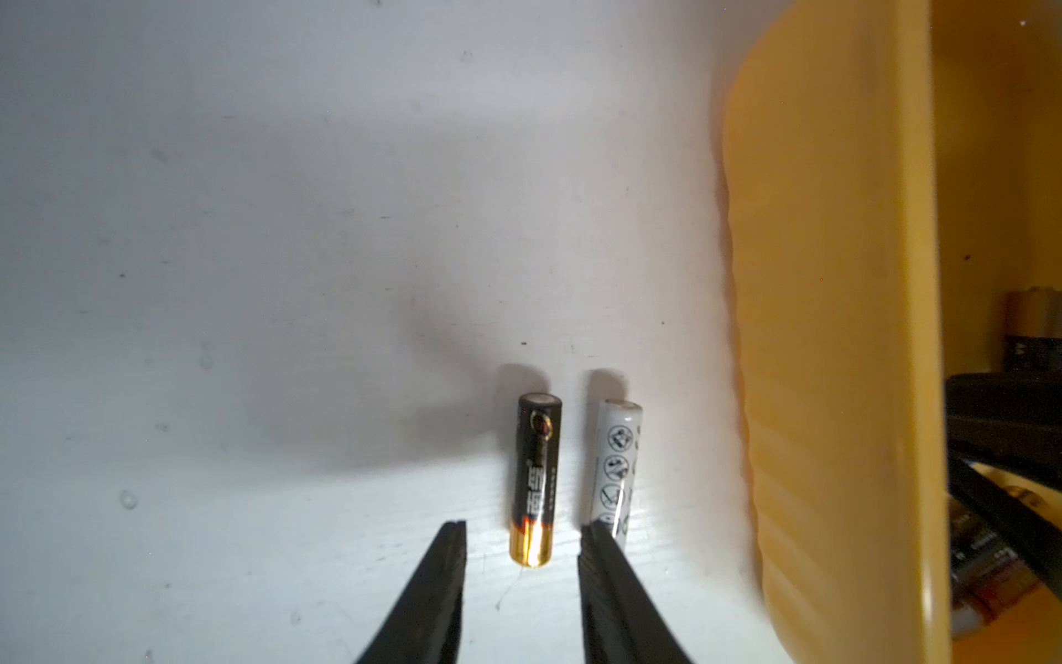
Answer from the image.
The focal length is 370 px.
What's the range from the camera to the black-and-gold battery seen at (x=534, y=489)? around 11.4 cm
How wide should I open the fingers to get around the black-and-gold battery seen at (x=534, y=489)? around 1.3 cm
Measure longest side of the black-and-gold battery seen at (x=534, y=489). around 5.2 cm
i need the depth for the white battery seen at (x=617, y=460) around 11.7 cm
